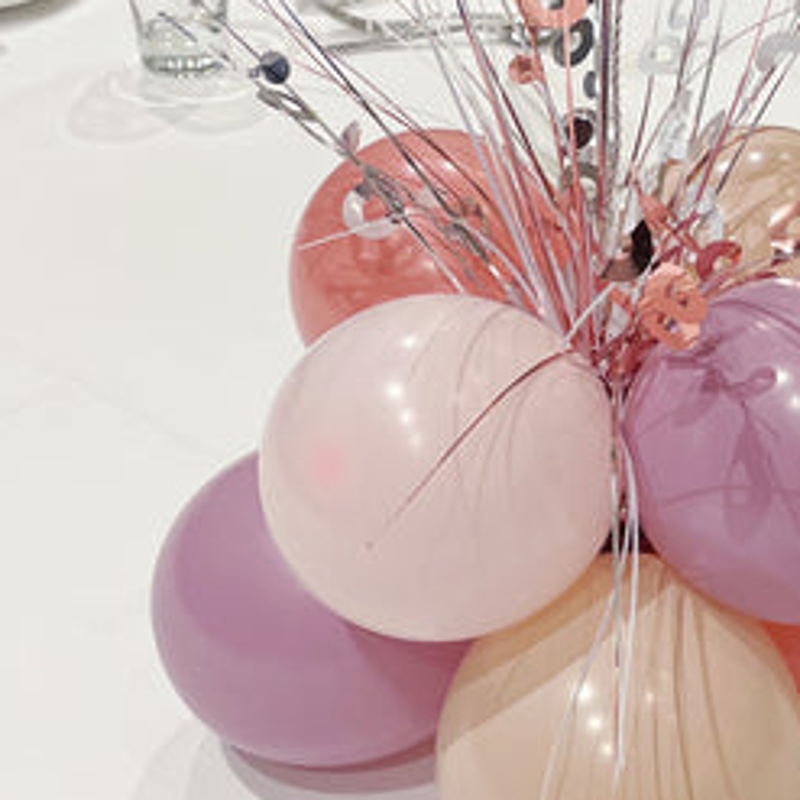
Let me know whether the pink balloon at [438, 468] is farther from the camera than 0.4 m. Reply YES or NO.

YES

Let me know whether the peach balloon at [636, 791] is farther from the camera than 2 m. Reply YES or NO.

NO

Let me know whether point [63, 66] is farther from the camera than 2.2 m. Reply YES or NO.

NO

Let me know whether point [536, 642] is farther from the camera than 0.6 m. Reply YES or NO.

YES

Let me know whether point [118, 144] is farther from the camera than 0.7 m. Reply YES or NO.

YES

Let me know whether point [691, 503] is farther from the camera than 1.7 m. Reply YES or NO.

NO

